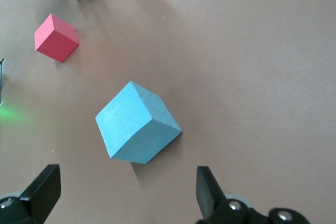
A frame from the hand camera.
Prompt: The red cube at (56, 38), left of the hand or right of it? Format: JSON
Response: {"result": "left"}

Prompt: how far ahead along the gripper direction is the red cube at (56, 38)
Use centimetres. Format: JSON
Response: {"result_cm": 29.7}

